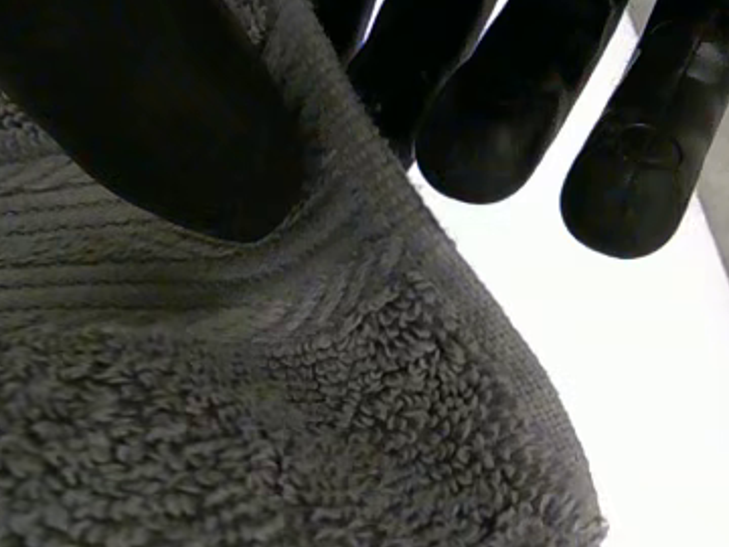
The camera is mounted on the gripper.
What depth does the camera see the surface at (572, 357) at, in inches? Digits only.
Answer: 15.9
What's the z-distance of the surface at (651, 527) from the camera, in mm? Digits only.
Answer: 406
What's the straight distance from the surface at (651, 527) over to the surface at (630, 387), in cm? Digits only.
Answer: 7.2
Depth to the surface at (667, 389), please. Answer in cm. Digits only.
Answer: 44.5
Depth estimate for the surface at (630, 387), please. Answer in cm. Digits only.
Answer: 42.7
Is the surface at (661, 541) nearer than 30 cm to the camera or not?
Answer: no
